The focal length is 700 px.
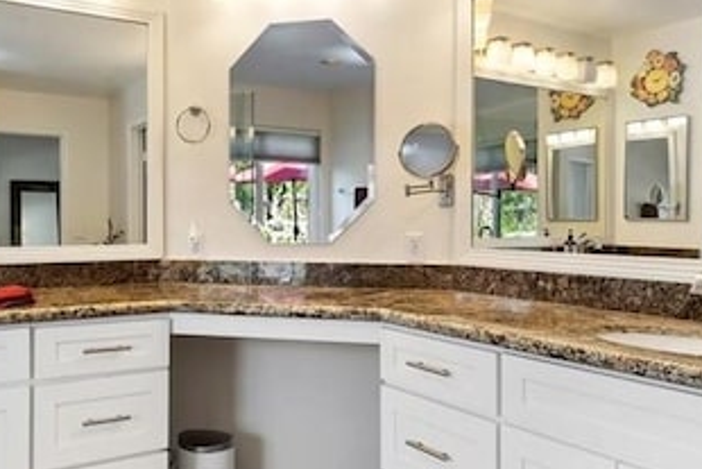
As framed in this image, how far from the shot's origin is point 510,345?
5.61 ft

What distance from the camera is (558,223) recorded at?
2374 millimetres

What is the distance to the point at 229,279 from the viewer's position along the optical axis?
2736 mm

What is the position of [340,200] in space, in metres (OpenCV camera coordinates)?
(-0.05, -0.13, 2.71)

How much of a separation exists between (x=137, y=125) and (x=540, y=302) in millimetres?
1630

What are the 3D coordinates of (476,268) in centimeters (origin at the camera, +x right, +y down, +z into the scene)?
(44, 12, 259)

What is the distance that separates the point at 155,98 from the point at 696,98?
1863 mm

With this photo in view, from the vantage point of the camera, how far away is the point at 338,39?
273 centimetres

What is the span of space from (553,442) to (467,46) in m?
1.50

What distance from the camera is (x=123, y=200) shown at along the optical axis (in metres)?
2.66

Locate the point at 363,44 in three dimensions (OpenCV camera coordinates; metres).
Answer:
(0.04, -0.74, 2.71)

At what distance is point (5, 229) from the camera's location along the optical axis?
2.42 m

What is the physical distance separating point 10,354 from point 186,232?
976 mm

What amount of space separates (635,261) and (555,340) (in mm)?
648

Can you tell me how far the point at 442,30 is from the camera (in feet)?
8.72

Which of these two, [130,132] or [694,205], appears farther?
[130,132]

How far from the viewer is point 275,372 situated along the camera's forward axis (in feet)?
9.15

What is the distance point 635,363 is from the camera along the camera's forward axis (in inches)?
56.9

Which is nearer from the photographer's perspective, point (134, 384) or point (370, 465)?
point (134, 384)

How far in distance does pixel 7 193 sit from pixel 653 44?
216 centimetres
